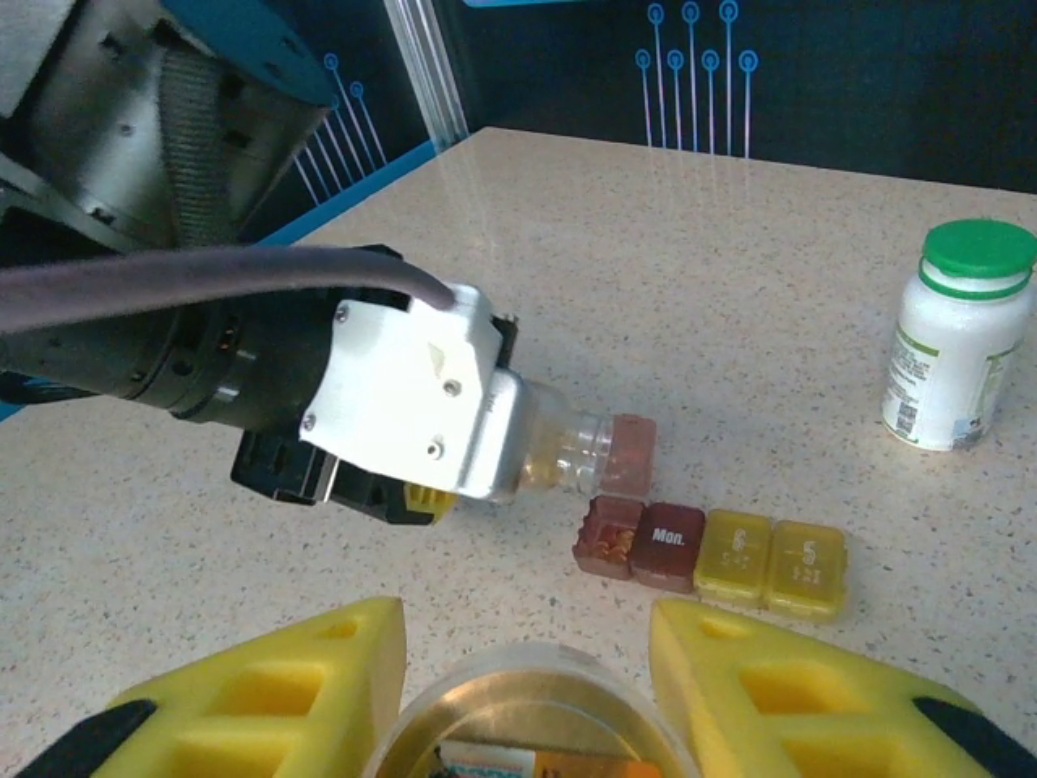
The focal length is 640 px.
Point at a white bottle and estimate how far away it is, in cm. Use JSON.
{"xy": [955, 339], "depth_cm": 26.9}
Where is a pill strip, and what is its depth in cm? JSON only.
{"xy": [715, 553], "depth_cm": 27.9}
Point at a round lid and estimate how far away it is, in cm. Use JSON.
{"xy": [486, 715], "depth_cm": 7.2}
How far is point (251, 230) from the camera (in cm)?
73.8
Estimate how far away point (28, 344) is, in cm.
16.5
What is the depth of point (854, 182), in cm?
51.7
